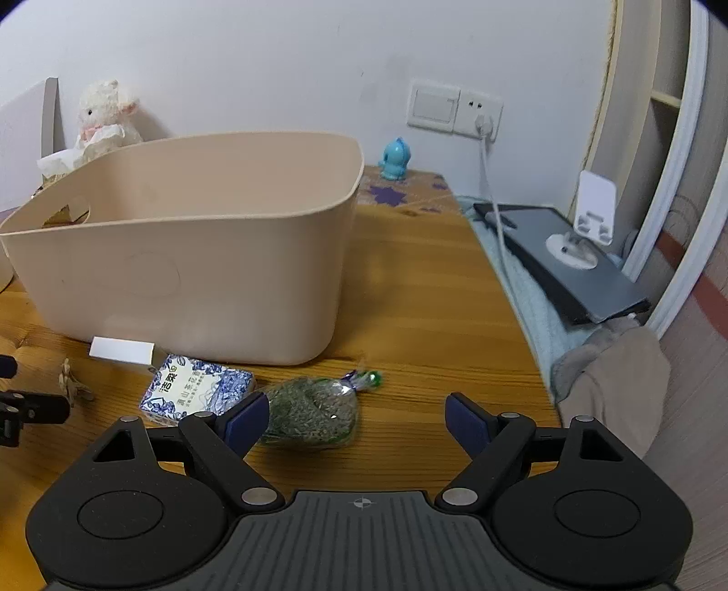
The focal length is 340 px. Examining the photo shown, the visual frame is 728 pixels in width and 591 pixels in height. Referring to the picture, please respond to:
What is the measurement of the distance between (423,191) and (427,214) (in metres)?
0.096

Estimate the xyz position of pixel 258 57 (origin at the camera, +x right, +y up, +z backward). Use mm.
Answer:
(-186, 455, -442)

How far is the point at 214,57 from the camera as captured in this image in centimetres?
42.9

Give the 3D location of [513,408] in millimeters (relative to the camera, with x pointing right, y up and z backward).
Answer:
(104, -64, -215)

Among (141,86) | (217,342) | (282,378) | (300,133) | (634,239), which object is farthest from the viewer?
(634,239)

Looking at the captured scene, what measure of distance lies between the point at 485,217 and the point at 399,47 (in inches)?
13.48

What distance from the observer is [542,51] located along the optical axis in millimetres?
415

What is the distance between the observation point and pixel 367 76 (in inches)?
18.86

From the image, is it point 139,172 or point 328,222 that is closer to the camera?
point 328,222

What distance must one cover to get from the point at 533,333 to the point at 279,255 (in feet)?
1.199

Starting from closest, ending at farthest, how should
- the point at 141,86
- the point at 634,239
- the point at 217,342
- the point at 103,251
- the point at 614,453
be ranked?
1. the point at 614,453
2. the point at 103,251
3. the point at 217,342
4. the point at 141,86
5. the point at 634,239

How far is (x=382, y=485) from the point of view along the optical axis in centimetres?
17.1

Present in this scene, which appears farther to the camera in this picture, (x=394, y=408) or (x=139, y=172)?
(x=139, y=172)

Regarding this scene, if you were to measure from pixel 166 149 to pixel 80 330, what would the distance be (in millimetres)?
210

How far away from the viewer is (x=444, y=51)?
44.2cm

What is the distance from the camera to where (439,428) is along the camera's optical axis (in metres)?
0.201

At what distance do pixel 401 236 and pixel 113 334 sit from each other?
0.308 metres

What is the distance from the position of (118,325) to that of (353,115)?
1.715 feet

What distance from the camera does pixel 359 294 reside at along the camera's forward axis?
11.57 inches

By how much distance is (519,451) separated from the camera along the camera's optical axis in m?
0.072

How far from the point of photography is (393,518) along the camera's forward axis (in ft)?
0.169

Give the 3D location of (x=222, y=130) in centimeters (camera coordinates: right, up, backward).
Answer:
(-27.0, 35.4, -53.2)
